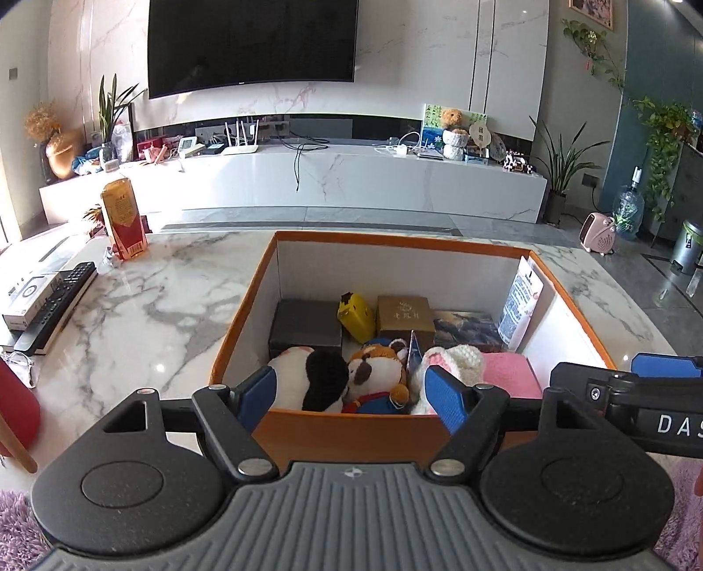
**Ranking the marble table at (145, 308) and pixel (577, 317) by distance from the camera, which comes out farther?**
The marble table at (145, 308)

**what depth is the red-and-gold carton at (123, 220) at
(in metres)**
0.40 metres

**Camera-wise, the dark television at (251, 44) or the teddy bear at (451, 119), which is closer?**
The dark television

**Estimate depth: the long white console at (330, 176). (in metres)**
1.81 metres

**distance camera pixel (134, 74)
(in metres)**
1.54 metres

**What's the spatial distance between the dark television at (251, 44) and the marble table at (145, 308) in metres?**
1.84 metres

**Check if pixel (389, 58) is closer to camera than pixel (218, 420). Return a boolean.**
False

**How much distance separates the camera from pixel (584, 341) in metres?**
0.23 metres

